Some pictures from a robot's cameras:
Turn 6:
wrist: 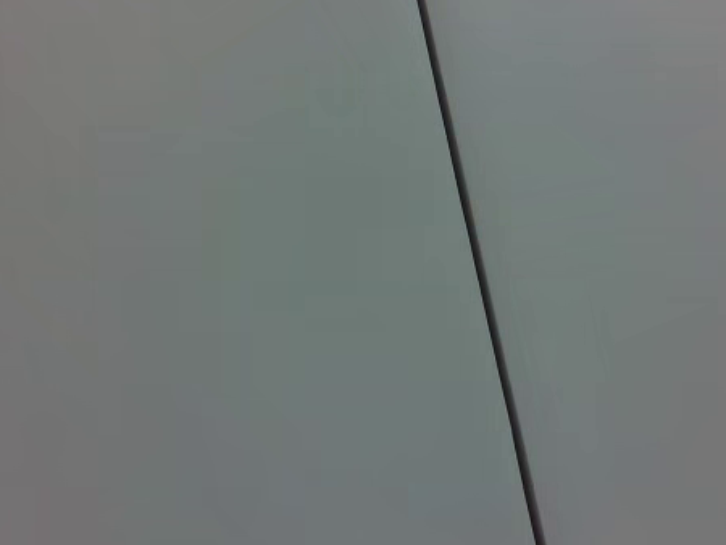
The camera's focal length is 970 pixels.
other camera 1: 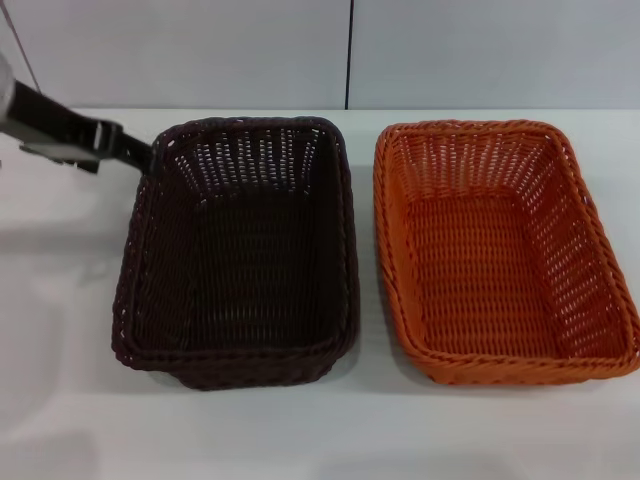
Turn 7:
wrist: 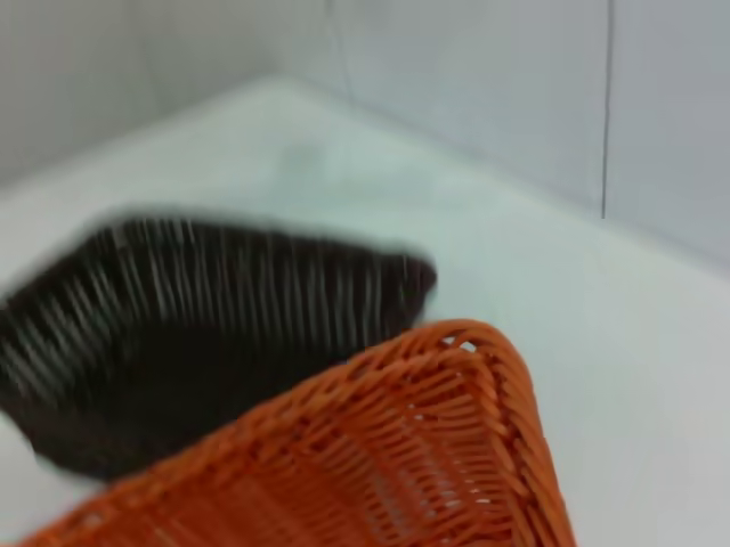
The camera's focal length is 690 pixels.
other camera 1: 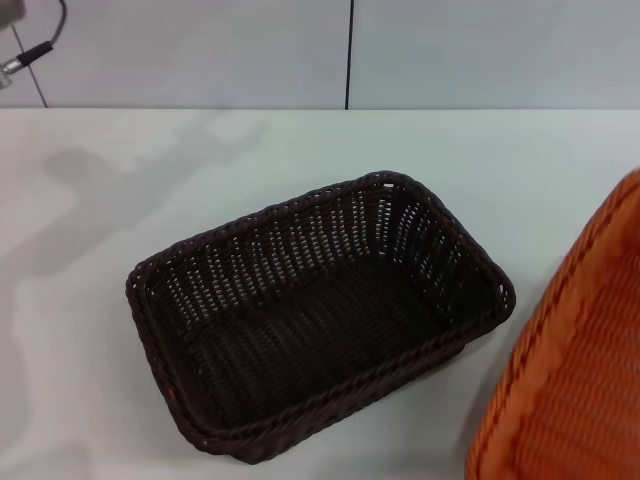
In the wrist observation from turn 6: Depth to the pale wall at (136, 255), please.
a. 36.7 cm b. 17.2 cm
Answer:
a.
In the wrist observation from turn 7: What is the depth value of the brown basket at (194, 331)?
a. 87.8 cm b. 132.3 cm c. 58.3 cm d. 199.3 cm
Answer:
c.
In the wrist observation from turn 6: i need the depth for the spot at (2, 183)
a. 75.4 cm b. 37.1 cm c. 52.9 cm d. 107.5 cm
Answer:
b.
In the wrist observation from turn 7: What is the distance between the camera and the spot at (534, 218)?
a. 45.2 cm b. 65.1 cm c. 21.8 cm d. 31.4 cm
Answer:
b.
